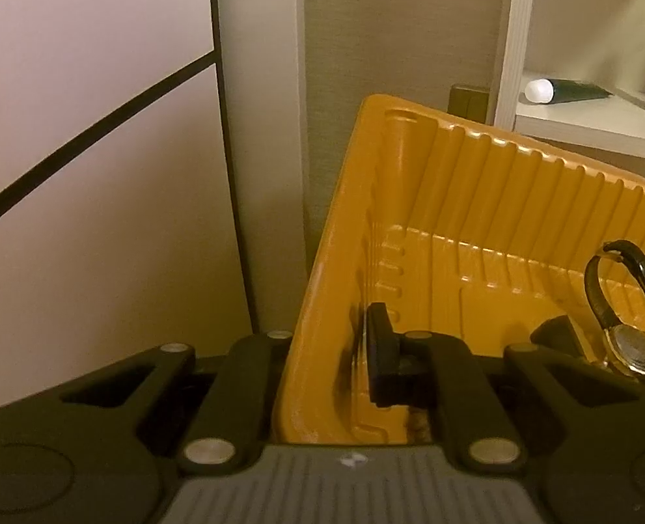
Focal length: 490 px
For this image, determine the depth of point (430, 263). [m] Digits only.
0.262
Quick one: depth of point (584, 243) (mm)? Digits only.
266
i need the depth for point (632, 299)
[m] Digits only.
0.266
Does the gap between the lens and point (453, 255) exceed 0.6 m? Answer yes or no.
No.
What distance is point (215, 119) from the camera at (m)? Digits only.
0.368
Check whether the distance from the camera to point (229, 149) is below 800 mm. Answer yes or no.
Yes.
